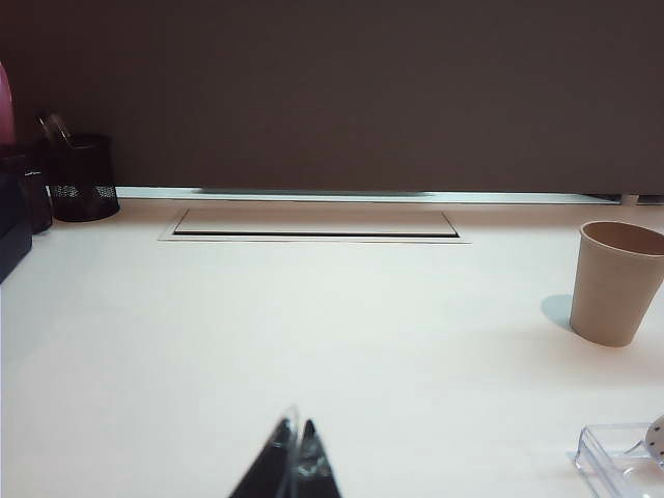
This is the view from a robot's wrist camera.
Prompt: From the wrist camera view, how far is the tan paper cup from the fingertips (millimetres)?
Response: 357

